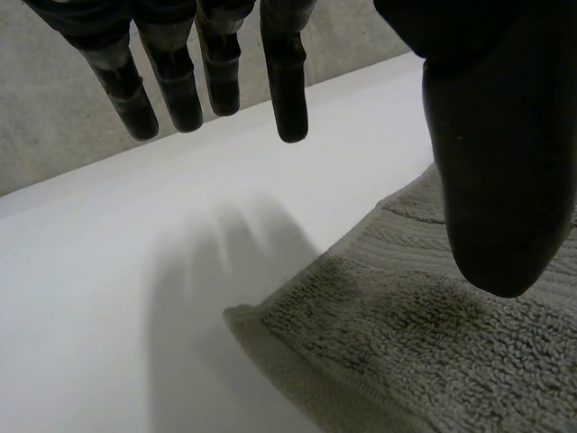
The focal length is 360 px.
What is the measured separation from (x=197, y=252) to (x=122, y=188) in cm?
21.1

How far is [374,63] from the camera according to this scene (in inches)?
25.18

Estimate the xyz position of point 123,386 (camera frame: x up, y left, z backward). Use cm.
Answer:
(-7.0, 6.9, -14.6)

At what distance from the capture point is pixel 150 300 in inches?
7.52

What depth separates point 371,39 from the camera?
619mm

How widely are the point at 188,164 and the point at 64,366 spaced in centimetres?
26.9

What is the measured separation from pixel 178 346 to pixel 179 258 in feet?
0.241

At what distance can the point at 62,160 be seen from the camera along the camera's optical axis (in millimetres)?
540

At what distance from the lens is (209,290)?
18.5 centimetres

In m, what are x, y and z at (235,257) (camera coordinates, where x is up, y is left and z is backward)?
(-0.022, 0.031, -0.206)

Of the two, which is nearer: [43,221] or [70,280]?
[70,280]

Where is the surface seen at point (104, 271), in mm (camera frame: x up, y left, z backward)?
(-34, 122, -232)

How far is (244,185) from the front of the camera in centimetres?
30.2

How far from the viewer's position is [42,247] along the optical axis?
295mm

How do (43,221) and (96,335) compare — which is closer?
(96,335)

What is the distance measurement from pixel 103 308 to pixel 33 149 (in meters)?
0.455

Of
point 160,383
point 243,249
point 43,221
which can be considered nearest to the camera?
point 160,383

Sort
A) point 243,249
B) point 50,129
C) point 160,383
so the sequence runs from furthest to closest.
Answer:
point 50,129
point 243,249
point 160,383

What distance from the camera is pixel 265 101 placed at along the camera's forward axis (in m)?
0.602

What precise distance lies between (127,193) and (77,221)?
5.5cm

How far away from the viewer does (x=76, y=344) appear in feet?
0.580

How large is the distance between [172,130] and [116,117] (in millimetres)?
83

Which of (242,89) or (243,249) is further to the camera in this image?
(242,89)
